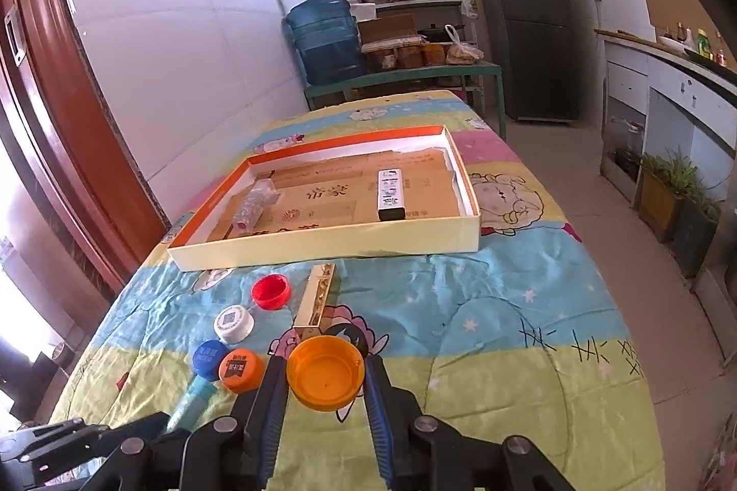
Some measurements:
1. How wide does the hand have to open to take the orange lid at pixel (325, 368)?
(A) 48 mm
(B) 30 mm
(B) 30 mm
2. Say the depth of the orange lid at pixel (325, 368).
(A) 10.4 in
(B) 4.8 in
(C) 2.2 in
(B) 4.8 in
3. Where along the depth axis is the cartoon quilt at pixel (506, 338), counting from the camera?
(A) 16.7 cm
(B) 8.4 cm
(A) 16.7 cm
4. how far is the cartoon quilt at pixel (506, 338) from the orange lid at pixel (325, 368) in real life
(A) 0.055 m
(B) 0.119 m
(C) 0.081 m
(B) 0.119 m
